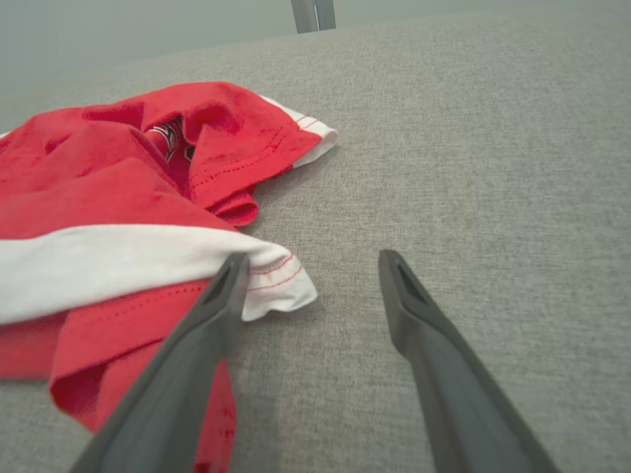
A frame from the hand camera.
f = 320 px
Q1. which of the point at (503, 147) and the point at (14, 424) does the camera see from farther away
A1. The point at (503, 147)

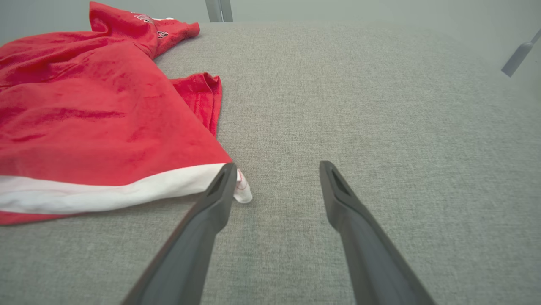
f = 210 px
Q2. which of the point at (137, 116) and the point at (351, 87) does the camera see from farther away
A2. The point at (351, 87)

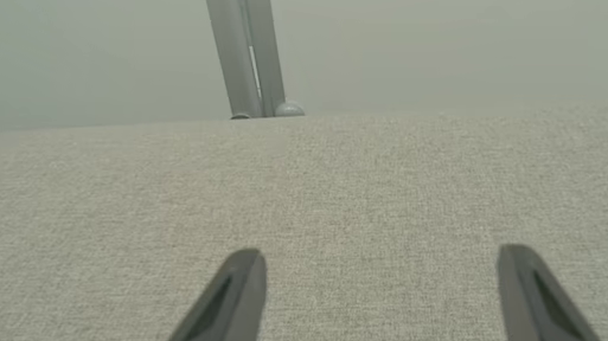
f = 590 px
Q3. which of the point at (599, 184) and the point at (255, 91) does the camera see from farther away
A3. The point at (255, 91)

